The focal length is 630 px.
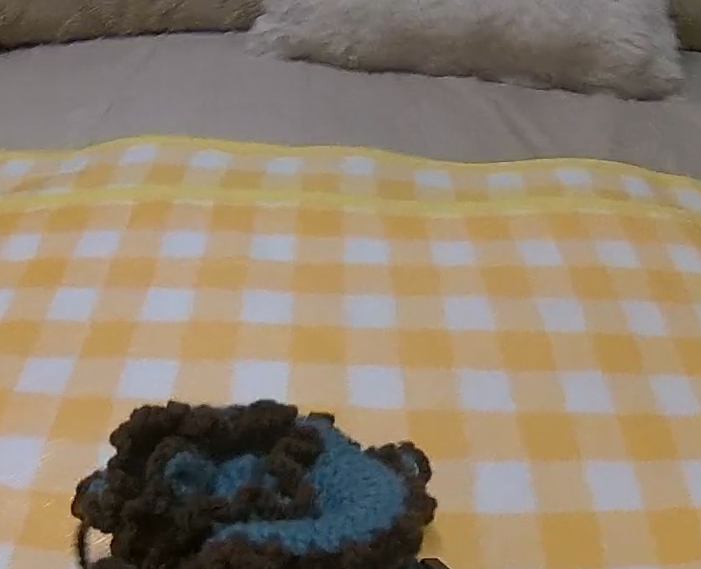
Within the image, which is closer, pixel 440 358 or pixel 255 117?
pixel 440 358

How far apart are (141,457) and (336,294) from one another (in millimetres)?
133

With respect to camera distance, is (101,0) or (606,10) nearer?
(606,10)

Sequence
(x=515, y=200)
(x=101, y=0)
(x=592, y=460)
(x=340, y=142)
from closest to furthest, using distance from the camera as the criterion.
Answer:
(x=592, y=460)
(x=515, y=200)
(x=340, y=142)
(x=101, y=0)

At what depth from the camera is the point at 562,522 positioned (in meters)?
0.171

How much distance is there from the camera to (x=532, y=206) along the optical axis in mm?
302

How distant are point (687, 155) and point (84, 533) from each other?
41.0cm

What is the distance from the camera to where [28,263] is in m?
0.249

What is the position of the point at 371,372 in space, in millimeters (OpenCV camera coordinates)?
(7, 30, 215)

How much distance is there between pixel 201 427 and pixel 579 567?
115mm

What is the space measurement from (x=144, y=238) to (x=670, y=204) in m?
0.271

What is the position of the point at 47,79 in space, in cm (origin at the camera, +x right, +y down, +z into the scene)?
(-24.2, -18.4, 46.4)

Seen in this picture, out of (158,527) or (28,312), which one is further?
(28,312)

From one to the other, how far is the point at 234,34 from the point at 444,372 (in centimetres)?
44.7

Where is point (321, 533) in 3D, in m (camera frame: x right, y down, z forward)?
(-0.005, 0.046, 0.110)

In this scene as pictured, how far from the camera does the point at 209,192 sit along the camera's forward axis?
29.9 cm

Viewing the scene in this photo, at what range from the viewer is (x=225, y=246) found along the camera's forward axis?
26.6cm

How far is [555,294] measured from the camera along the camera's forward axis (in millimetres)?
252

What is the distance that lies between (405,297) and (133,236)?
122 millimetres

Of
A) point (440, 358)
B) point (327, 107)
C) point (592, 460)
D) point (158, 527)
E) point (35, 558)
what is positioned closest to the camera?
point (158, 527)

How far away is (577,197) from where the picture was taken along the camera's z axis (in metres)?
0.310

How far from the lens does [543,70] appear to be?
1.477ft

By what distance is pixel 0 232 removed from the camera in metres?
0.268
